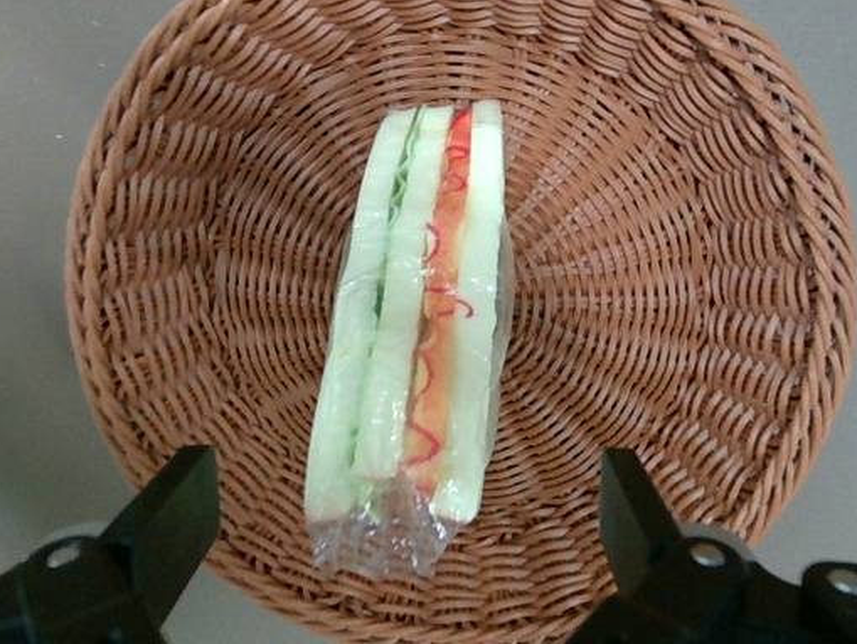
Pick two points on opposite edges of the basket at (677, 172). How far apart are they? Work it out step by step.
Real span ~ 29.2 cm
Edges: (110, 444), (805, 93)
Span in the image = sqrt((805 - 110)**2 + (444 - 93)**2) = 779 px
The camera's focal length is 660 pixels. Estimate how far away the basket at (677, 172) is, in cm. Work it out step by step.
Distance from the camera = focal length * real span / span in the image = 660 * 29.2 / 779 = 24.7 cm
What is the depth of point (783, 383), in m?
0.244
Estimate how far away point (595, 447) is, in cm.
29.1
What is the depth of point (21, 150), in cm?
29.5
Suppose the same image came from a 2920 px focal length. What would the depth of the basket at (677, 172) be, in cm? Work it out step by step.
Distance from the camera = focal length * real span / span in the image = 2920 * 29.2 / 779 = 109.5 cm
